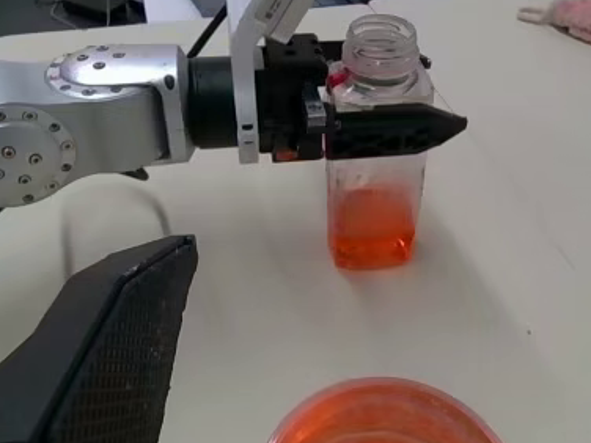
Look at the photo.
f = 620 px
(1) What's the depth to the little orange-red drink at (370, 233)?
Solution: about 14.5 in
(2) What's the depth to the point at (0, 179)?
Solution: about 11.5 in
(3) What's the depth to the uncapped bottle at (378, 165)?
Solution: about 13.0 in
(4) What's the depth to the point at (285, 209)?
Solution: about 16.8 in
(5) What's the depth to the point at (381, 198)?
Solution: about 13.8 in
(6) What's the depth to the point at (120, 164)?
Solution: about 12.2 in
